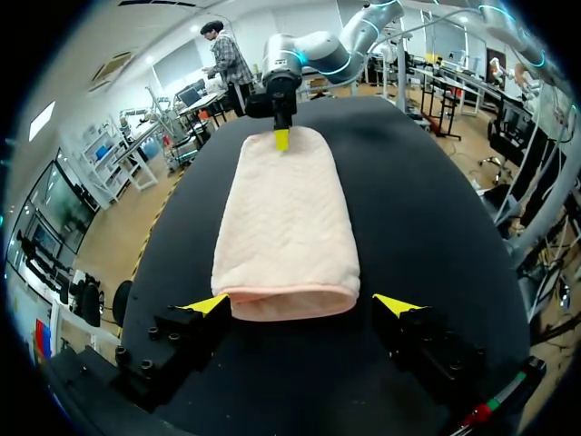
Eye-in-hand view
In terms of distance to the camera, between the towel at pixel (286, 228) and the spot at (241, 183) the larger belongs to the spot at (241, 183).
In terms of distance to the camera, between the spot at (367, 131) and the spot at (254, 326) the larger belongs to the spot at (367, 131).
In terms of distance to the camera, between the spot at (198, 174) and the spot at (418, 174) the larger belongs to the spot at (198, 174).
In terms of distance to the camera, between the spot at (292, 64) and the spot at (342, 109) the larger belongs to the spot at (342, 109).
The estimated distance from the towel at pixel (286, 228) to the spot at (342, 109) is 49.4 centimetres.
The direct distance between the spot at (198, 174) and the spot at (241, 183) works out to 22.6 centimetres.
